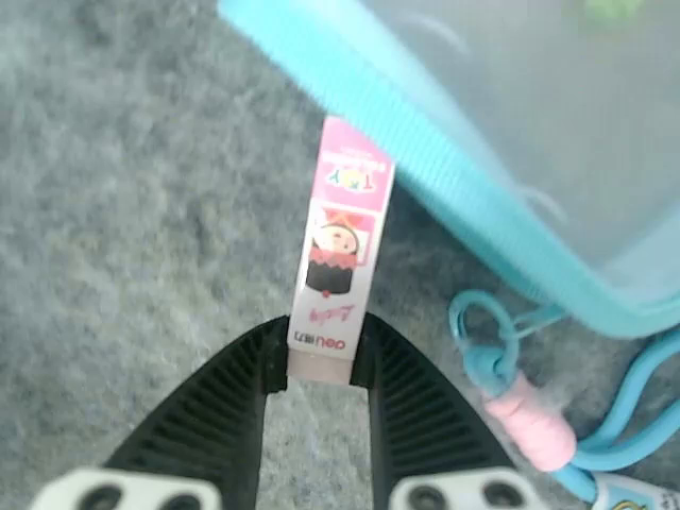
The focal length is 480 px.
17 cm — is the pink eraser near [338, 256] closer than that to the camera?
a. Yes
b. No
a. Yes
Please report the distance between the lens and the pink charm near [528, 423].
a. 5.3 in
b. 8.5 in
a. 5.3 in
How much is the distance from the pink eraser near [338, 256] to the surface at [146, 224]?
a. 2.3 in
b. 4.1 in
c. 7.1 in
a. 2.3 in
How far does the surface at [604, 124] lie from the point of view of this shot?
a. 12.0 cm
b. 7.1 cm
a. 12.0 cm
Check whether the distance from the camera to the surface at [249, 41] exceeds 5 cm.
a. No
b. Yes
b. Yes
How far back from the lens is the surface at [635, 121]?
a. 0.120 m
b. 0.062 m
a. 0.120 m
